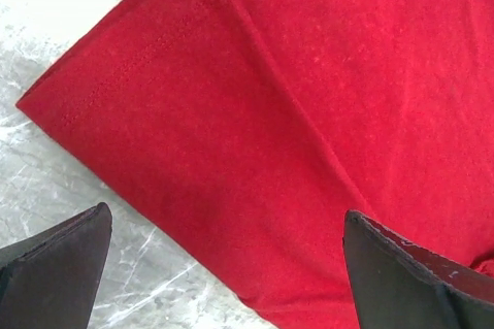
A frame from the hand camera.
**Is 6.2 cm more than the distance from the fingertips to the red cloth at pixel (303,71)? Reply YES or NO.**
NO

